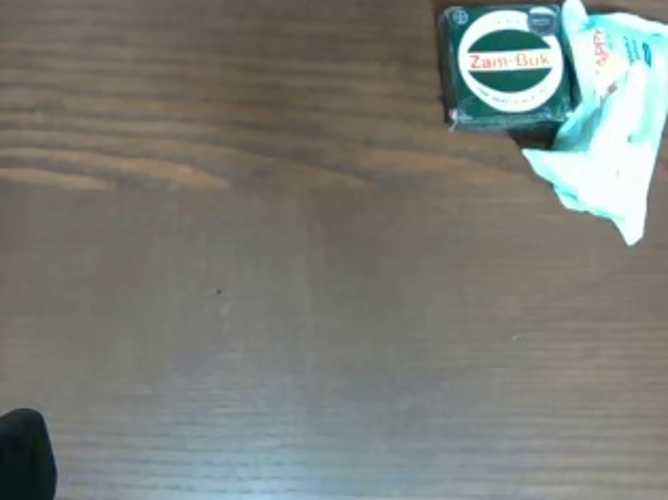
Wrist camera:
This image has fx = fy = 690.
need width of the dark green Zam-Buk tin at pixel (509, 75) 0.064 metres
